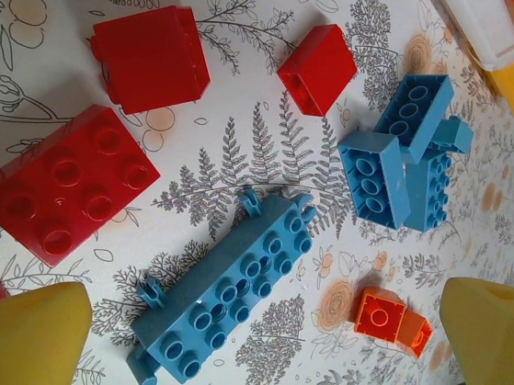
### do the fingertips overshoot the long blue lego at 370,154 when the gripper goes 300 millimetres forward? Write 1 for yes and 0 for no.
1

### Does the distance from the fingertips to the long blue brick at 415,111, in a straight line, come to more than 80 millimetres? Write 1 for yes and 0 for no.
1

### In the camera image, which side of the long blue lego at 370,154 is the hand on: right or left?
left

